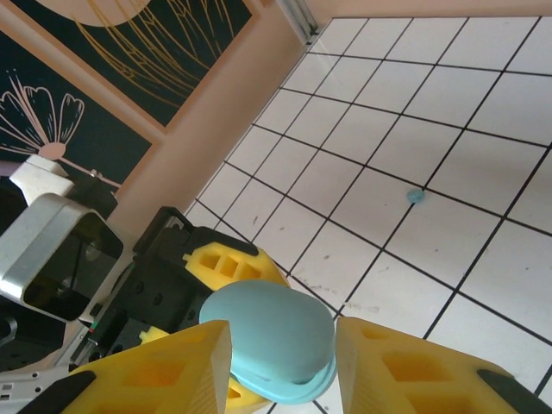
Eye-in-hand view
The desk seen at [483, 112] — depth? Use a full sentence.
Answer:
The desk seen at [483, 112] lies at roughly 45.4 cm from the camera.
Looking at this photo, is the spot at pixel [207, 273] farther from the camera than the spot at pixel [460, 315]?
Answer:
Nope.
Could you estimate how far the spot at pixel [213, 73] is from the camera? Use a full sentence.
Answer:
Looking through the camera, the spot at pixel [213, 73] is about 72.2 cm away.
